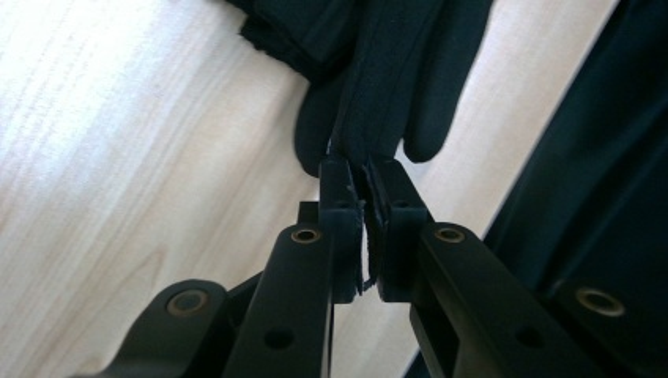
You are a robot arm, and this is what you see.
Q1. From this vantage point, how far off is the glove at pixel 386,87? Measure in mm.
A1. 117 mm

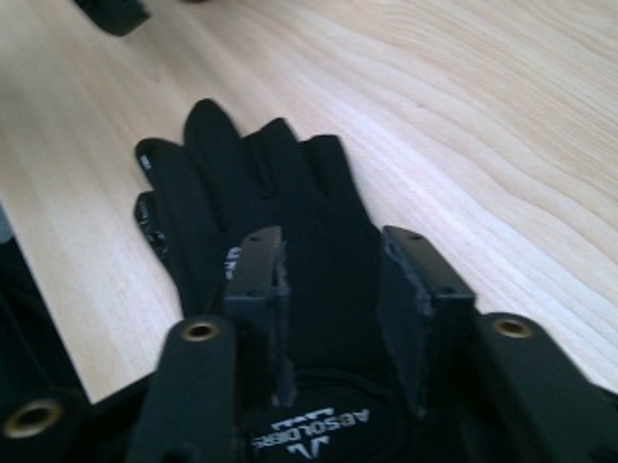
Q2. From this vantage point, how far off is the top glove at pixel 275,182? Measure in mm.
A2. 218 mm

